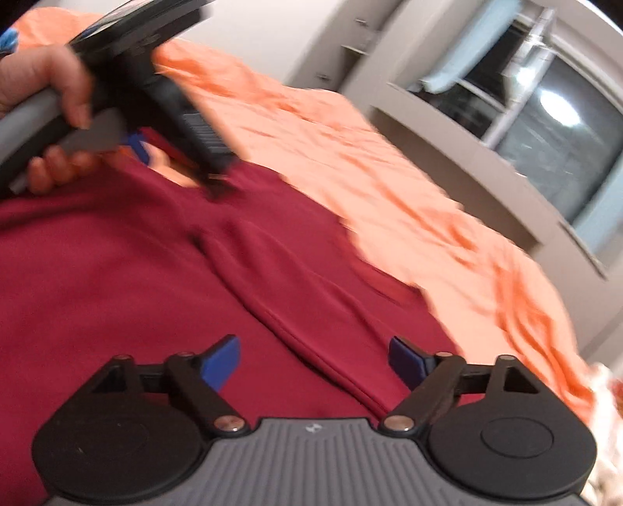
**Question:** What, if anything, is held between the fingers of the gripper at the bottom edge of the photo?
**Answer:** Nothing is visibly held between the fingers of that gripper.

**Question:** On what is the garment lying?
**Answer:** The garment is lying on a rumpled sheet.

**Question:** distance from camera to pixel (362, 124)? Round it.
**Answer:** 46 in

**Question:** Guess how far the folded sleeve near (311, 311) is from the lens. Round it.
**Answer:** 11 in

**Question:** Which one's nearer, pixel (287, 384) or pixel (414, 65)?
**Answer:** pixel (287, 384)

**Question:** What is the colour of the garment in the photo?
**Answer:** Dark red, or maroon

